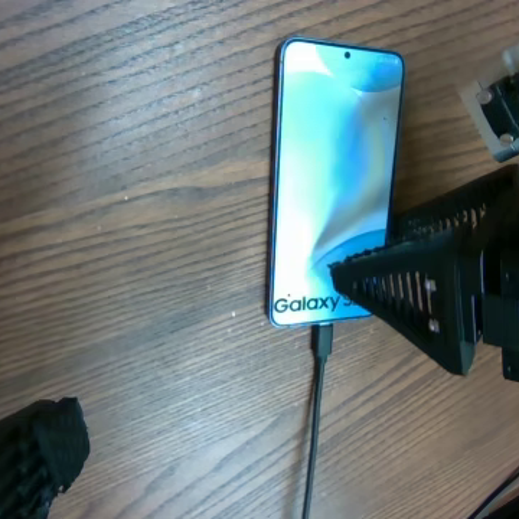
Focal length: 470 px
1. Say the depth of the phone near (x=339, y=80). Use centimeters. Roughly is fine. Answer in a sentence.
From the viewpoint of this photo, the phone near (x=339, y=80) is 25 cm away.
